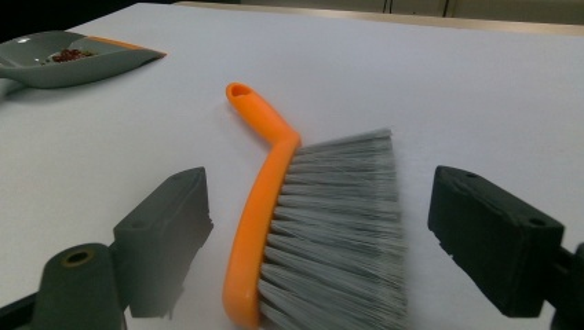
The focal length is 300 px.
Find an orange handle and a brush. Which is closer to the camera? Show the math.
Orange handle: pixel (269, 124), depth ~ 21.8 cm
Brush: pixel (314, 277), depth ~ 13.0 cm
Compare the depths: 13.0 < 21.8
Closer to the camera: brush
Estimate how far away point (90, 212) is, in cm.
18.5
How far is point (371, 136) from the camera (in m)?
0.195
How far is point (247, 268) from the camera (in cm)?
12.8
